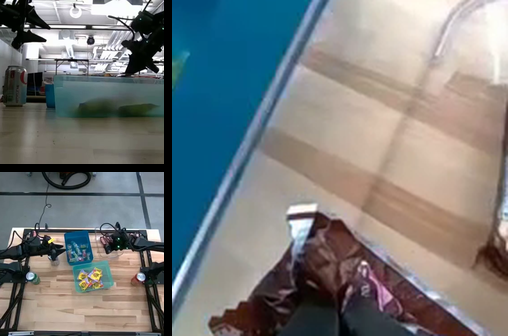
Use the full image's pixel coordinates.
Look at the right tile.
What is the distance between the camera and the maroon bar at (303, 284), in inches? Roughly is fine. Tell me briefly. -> In this image, the depth of the maroon bar at (303, 284) is roughly 4 inches.
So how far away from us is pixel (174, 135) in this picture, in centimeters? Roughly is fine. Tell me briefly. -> Looking through the camera, pixel (174, 135) is about 21 centimeters away.
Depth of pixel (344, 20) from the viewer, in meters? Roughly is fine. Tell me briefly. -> Pixel (344, 20) sits 0.27 meters from the camera.
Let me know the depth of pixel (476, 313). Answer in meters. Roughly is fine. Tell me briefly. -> The estimated depth of pixel (476, 313) from the camera is 0.21 meters.
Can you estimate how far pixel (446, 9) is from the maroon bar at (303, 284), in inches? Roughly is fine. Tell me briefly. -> Taking depth into account, the maroon bar at (303, 284) and pixel (446, 9) are 7 inches apart.
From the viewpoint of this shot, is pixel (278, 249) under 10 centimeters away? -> nope
